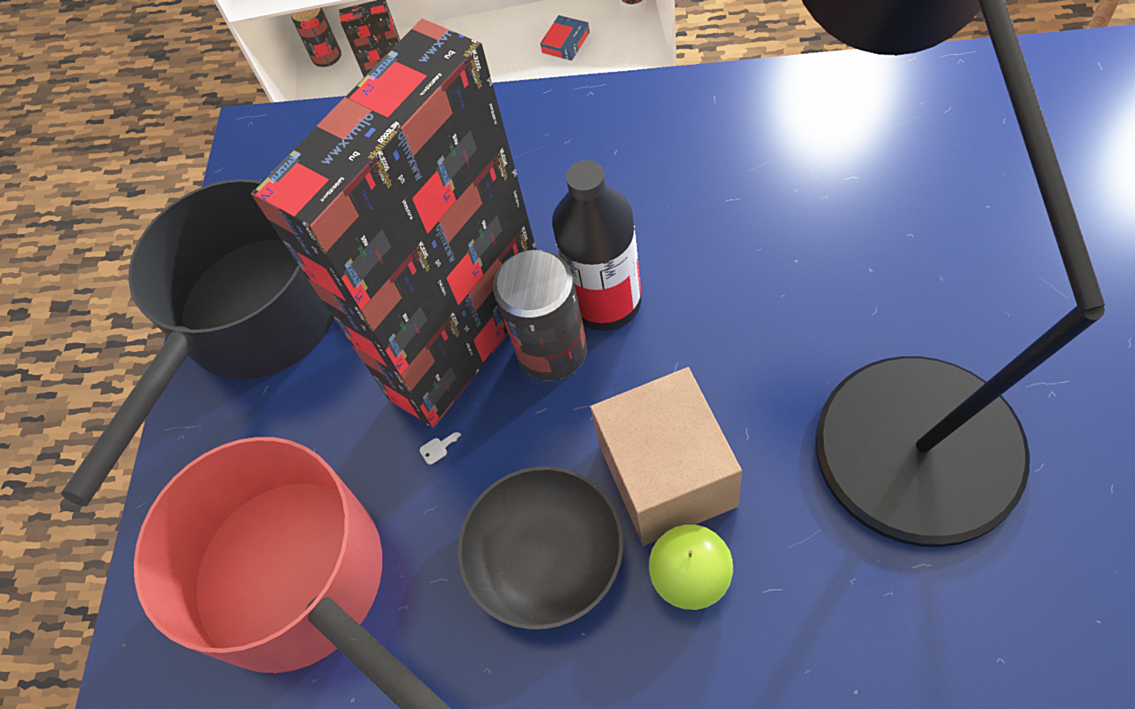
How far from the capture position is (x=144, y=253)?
880 mm

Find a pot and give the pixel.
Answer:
(208,286)

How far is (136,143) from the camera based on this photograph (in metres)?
1.994

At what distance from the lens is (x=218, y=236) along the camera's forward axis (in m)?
0.949

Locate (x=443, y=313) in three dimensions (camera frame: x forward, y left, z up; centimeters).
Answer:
(76.8, 10.2, 3.4)

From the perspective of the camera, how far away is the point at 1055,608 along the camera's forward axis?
71.0cm

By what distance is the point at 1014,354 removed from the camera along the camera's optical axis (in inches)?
32.00

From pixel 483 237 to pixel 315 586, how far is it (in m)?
0.326

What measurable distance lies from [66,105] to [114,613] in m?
1.661

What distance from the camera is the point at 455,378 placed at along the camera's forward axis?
839 millimetres

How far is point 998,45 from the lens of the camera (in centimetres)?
49.2

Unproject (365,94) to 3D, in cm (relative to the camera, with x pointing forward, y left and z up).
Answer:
(63.0, 13.6, 17.6)

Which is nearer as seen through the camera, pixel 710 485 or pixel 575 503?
pixel 710 485

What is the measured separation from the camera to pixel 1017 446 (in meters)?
0.755

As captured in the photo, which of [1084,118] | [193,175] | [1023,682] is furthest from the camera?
[193,175]

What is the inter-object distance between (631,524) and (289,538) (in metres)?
0.297

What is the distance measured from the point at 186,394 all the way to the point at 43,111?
1.539m

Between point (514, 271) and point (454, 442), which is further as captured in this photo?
point (454, 442)
